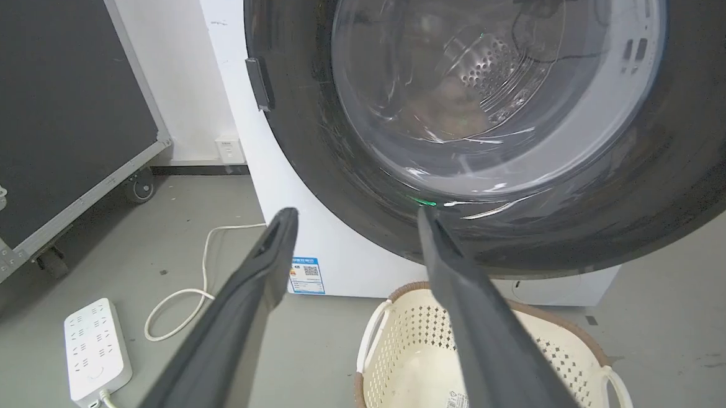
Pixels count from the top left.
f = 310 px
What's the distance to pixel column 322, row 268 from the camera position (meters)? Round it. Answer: Close to 0.60 meters.
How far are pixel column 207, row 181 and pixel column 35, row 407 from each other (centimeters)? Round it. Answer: approx 80 centimeters
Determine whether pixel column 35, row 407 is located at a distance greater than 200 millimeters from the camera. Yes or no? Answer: yes
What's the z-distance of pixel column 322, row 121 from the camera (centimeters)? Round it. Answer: Estimated at 40 centimeters.
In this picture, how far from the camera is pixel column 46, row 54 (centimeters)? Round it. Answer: Maybe 69 centimeters.
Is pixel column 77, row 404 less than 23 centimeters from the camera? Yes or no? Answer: no
